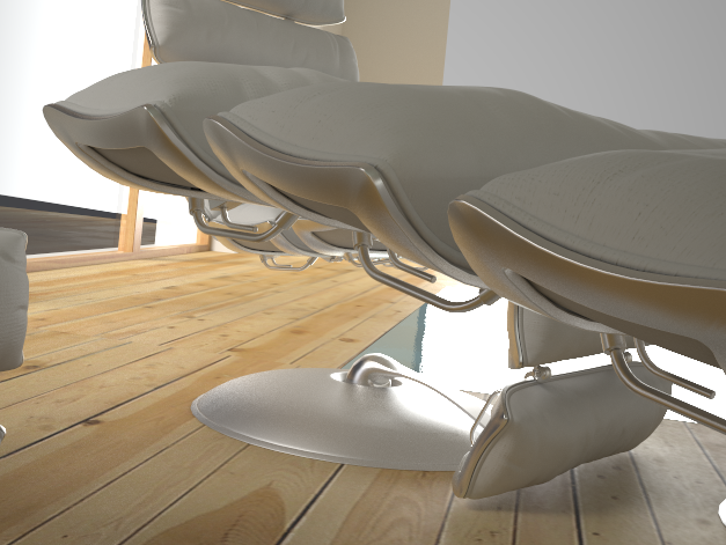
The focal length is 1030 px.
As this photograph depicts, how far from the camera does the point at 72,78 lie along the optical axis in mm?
3484

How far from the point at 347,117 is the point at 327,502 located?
33.6 inches

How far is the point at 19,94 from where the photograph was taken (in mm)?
3140

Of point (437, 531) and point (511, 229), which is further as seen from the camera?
point (437, 531)

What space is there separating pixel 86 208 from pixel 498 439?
2.80 m

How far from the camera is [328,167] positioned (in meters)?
0.42

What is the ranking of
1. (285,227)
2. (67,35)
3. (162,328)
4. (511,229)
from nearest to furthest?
(511,229) < (285,227) < (162,328) < (67,35)

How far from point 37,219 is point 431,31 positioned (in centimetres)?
422

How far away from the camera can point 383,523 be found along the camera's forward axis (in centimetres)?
117

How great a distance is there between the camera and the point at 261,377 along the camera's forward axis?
1.67 m

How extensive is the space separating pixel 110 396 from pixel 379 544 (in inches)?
27.1

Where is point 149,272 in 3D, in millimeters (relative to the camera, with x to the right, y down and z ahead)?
(-779, 1, 3724)

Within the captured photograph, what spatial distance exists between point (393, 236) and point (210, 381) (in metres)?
1.47

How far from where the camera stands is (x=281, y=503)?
1.20 meters

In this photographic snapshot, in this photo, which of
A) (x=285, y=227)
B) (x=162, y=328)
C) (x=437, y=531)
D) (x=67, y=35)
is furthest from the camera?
(x=67, y=35)

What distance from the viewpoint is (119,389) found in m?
1.70

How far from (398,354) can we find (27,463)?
1268 mm

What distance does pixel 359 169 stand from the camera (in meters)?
0.41

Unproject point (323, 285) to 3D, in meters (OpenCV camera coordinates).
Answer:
(-0.15, 0.05, 3.93)

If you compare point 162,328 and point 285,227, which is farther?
point 162,328

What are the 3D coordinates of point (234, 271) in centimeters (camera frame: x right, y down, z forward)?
(-52, 0, 413)

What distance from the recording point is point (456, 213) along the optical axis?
37 centimetres

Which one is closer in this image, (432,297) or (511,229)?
(511,229)
